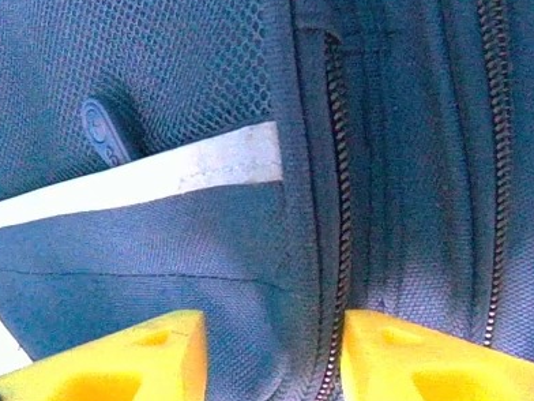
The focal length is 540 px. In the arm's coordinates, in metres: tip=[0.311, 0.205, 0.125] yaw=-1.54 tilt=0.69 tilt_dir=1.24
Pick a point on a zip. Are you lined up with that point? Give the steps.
Zip: at (337, 90)
Going straight down, the gripper lands at: (272, 336)
Error right in the image ≈ 0.005 m
Error up in the image ≈ 0.043 m
Image right, in the arm's axes = (cos(yaw), sin(yaw)) = (cos(-1.54), sin(-1.54)) = (0.031, -1.000)
Image up, in the arm's axes = (-sin(yaw), cos(yaw)) = (1.000, 0.031)
Move = error right × image right + error up × image up = 0.005 × (0.031, -1.000) + 0.043 × (1.000, 0.031) = (0.043, -0.004) m
Goal = tip + move = (0.311, 0.205) + (0.043, -0.004) = (0.354, 0.201) m
Distance to move = √(0.043² + (-0.004)²) = 0.043 m
Lined up (within 0.02 m)? 0.043 ≥ 0.02, so no
